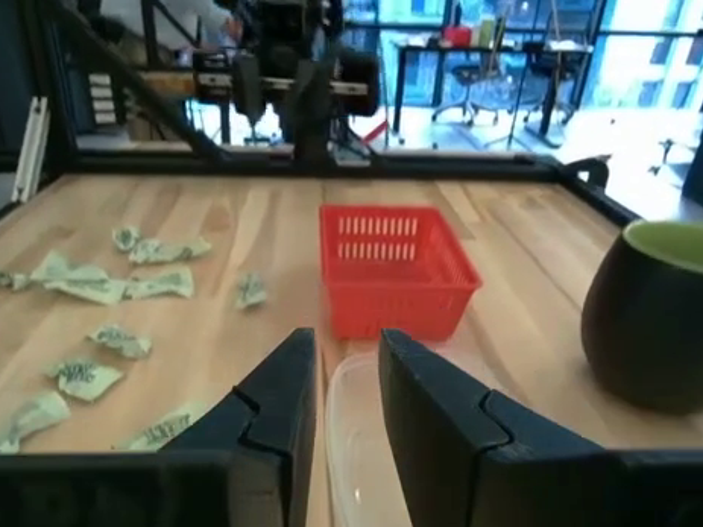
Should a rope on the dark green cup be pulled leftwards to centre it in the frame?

Yes.

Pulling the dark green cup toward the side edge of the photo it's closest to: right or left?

Right.

